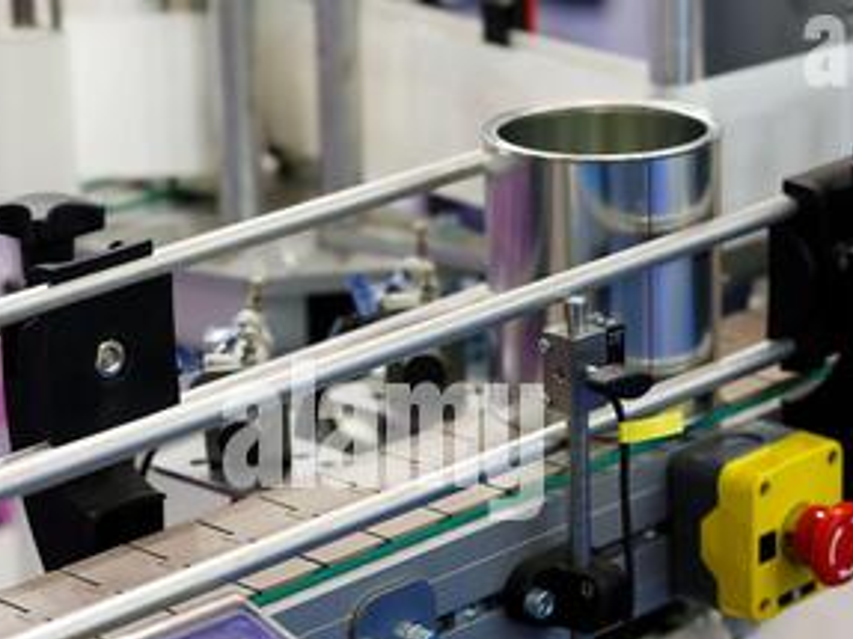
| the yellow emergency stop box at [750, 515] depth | 1685 mm |
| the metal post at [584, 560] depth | 1630 mm |
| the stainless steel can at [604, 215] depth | 1666 mm |
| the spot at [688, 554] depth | 1713 mm |
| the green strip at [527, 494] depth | 1642 mm |
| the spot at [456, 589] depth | 1622 mm |
